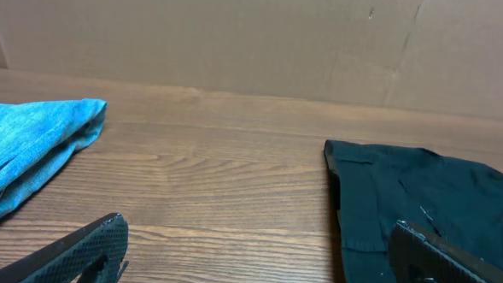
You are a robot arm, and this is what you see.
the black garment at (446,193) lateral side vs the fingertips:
Right.
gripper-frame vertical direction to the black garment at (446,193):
Down.
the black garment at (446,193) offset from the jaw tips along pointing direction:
0.205 meters.
